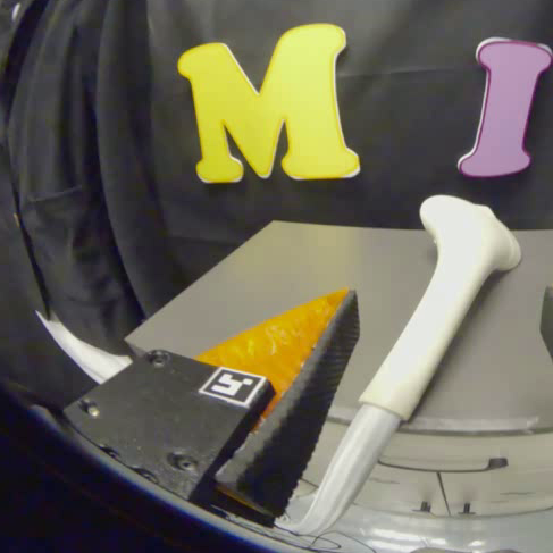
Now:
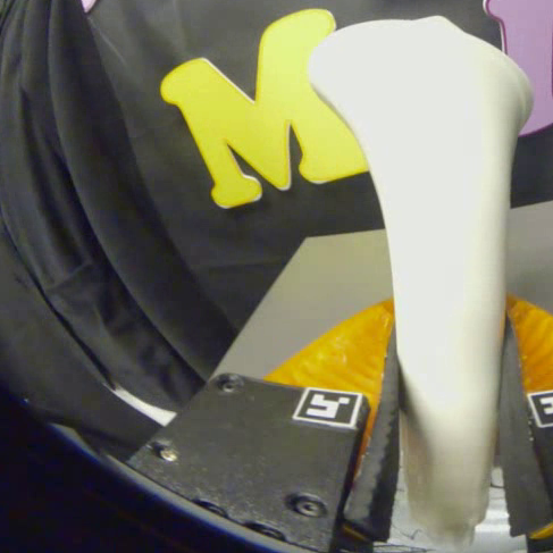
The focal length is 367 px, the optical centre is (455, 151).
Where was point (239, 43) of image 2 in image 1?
[258, 39]
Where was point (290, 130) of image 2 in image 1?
[282, 125]
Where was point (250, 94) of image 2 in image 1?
[256, 86]
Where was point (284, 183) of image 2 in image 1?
[265, 171]
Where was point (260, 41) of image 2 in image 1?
[278, 41]
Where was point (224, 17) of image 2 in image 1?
[252, 12]
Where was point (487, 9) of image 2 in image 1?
[478, 57]
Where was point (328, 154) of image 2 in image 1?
[311, 155]
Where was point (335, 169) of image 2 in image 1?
[313, 170]
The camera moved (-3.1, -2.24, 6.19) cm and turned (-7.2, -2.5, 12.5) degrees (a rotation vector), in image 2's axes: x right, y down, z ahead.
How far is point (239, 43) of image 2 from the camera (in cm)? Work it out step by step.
Same point in image 1: (258, 39)
Lens distortion: too large to triangulate
Depth ≈ 50.6 cm
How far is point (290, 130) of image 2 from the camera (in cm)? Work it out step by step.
Same point in image 1: (282, 125)
Lens distortion: too large to triangulate
Depth ≈ 56.5 cm
